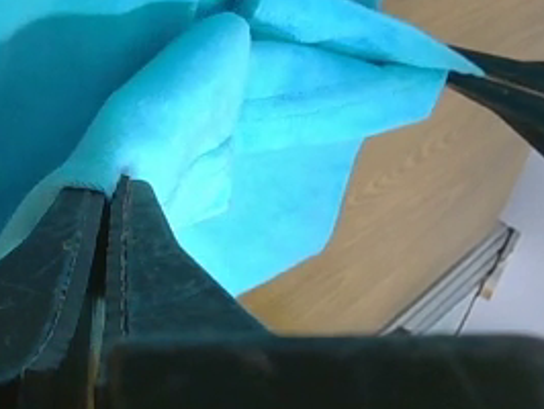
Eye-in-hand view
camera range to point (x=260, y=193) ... 29.8 cm.
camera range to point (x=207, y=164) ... 20.9 cm.
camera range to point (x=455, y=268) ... 78.6 cm.
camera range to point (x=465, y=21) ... 44.7 cm.
